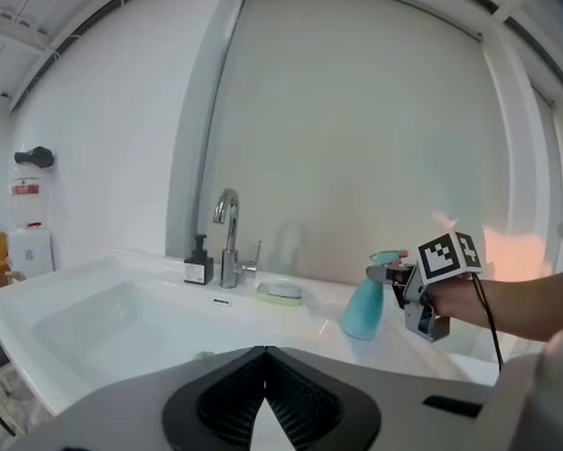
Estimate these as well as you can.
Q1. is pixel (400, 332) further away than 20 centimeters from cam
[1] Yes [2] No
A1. 1

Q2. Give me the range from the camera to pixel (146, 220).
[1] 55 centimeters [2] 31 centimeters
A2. 1

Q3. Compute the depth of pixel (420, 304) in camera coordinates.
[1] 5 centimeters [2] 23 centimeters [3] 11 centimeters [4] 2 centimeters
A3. 2

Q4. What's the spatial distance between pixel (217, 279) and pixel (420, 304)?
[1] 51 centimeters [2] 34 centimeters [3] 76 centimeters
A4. 1

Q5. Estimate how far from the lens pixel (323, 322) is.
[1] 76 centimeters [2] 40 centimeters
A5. 2

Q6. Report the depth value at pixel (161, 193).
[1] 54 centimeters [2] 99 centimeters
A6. 1

